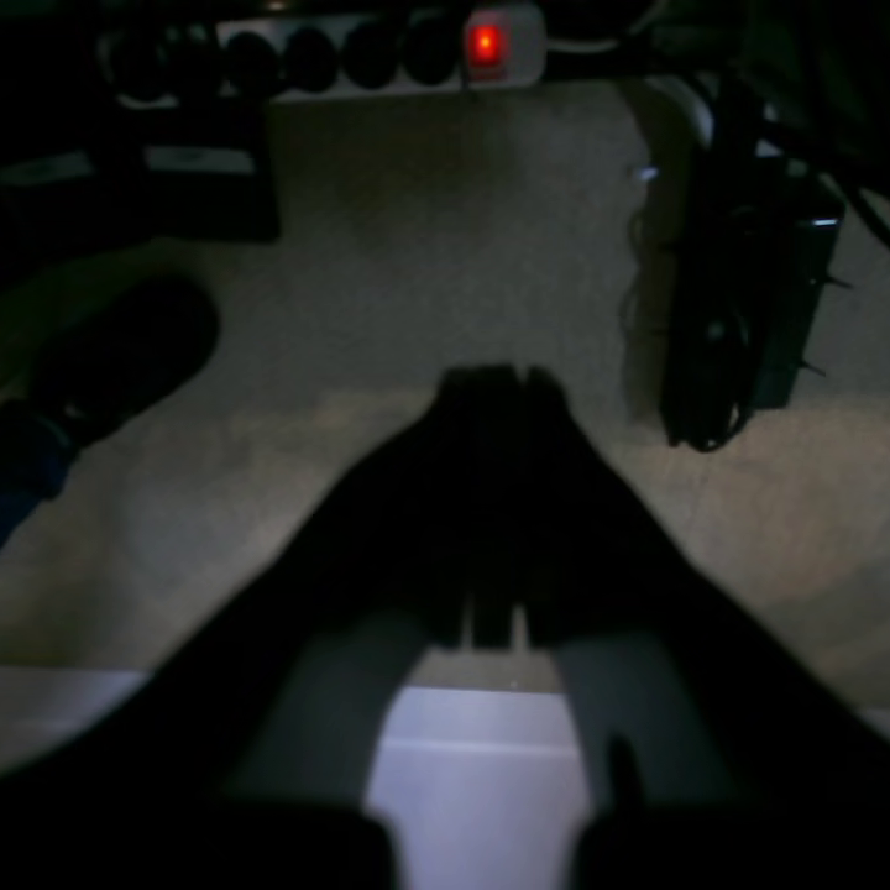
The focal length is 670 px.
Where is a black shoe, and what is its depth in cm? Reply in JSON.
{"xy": [115, 359], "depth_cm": 65.5}
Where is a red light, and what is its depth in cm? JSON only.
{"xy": [485, 45], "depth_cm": 43.5}
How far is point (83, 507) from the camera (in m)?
0.910
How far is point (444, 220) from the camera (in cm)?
62.6
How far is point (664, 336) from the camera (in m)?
0.685
